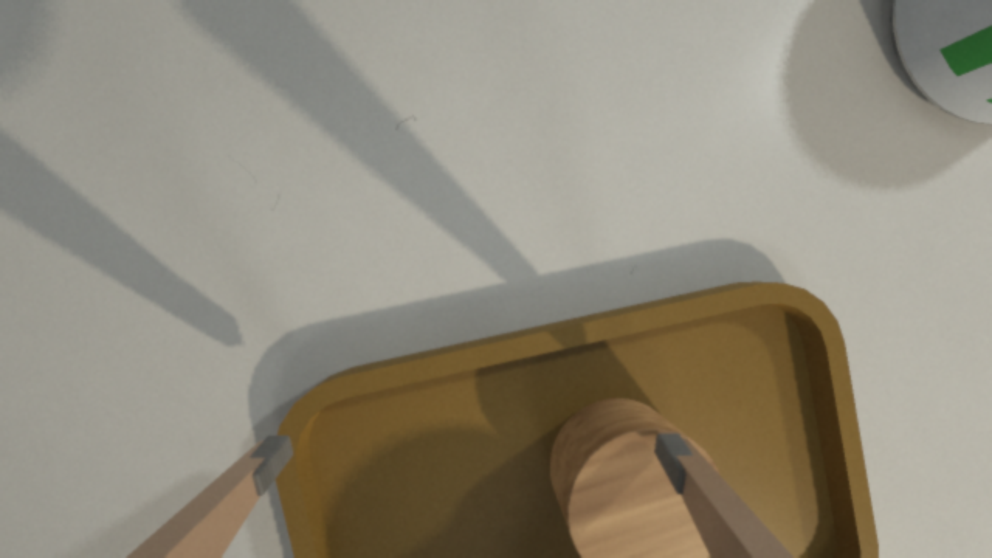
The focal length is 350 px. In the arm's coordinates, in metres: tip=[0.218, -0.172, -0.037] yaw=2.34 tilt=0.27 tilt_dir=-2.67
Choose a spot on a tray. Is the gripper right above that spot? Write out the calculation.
Tray: pixel (509, 419)
Where the gripper would land: (472, 410)
Offset right in the image ≈ 0.013 m
Offset up in the image ≈ -0.003 m
Image right, in the arm's axes = (cos(yaw), sin(yaw)) = (cos(2.34), sin(2.34)) = (-0.696, 0.718)
Image up, in the arm's axes = (-sin(yaw), cos(yaw)) = (-0.718, -0.696)
Move = offset right × image right + offset up × image up = 0.013 × (-0.696, 0.718) + (-0.003) × (-0.718, -0.696) = (-0.007, 0.011) m
Target = tip + move = (0.218, -0.172) + (-0.007, 0.011) = (0.211, -0.161) m
Length of the move = √((-0.007)² + 0.011²) = 0.013 m
Lined up (within 0.02 m)? 0.013 < 0.02, so yes
